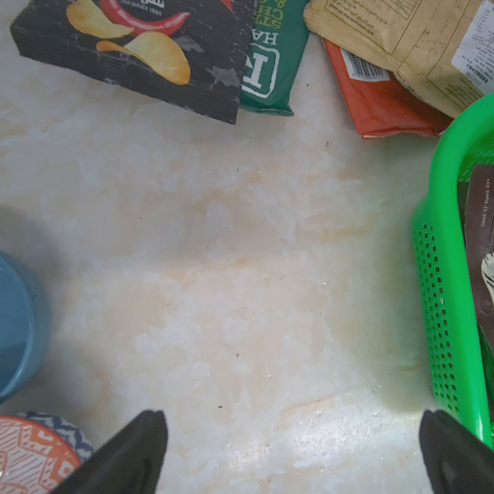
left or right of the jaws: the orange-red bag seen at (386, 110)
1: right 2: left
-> 1: right
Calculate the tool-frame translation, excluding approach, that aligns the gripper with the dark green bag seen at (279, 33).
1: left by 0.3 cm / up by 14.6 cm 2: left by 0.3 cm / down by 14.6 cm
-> 1: left by 0.3 cm / up by 14.6 cm
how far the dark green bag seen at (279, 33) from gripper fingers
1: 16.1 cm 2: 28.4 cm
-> 2: 28.4 cm
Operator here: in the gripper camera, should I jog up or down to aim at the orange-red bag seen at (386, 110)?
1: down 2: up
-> 2: up
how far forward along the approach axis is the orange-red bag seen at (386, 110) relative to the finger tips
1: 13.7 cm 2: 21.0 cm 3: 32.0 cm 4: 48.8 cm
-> 2: 21.0 cm
